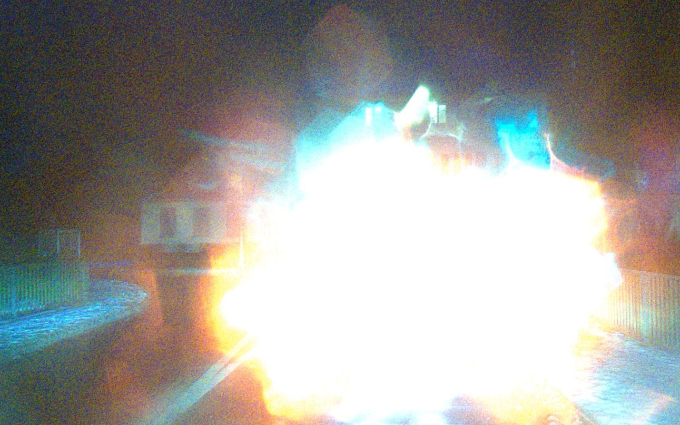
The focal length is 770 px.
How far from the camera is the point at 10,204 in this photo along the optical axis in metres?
63.1

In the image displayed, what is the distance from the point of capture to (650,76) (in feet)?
40.8

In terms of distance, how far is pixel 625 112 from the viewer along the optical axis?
12.4m

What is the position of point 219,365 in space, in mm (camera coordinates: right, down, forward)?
(-1435, 1742, 9241)

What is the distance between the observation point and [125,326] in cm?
1418

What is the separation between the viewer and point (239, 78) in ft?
253

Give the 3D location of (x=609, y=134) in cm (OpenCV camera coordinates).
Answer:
(429, -118, 1202)

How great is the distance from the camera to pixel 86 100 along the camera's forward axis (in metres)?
68.4

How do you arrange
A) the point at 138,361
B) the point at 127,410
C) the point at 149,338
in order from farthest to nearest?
1. the point at 149,338
2. the point at 138,361
3. the point at 127,410

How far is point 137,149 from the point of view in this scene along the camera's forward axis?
68753mm

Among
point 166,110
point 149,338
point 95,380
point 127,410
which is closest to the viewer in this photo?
point 127,410

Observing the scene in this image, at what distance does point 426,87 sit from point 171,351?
135 ft

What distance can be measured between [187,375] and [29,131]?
61.7 meters

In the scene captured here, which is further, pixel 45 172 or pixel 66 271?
pixel 45 172

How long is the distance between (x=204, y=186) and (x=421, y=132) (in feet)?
78.8

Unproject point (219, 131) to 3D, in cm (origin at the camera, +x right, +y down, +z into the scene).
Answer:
(-1104, -710, 7177)

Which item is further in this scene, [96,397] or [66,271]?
[66,271]

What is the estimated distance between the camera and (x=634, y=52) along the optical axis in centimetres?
1243

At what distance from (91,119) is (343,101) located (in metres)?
27.7

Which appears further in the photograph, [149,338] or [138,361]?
[149,338]

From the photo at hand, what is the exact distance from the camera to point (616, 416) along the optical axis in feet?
19.7

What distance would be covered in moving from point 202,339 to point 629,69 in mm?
7997

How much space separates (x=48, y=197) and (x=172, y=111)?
12716 mm
